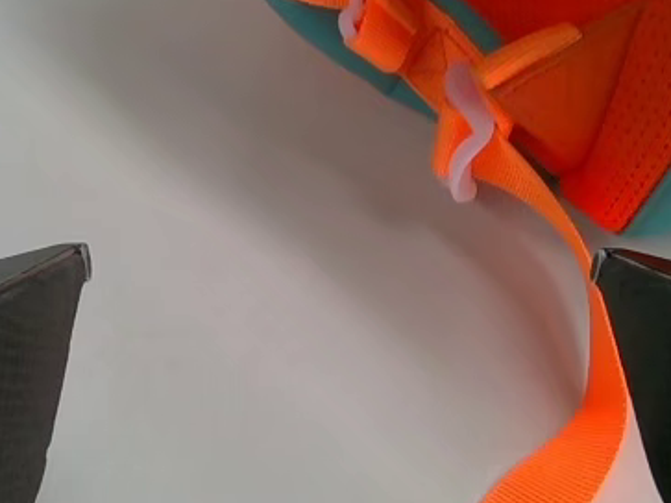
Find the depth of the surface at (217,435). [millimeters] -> It's about 168 millimeters away.
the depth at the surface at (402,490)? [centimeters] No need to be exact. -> The depth is 16 centimeters.
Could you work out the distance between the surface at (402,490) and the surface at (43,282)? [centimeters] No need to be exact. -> They're about 10 centimeters apart.
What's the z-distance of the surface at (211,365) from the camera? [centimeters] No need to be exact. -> 18 centimeters or so.
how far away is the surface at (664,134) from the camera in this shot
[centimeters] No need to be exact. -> Estimated at 15 centimeters.
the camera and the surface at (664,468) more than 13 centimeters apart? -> no
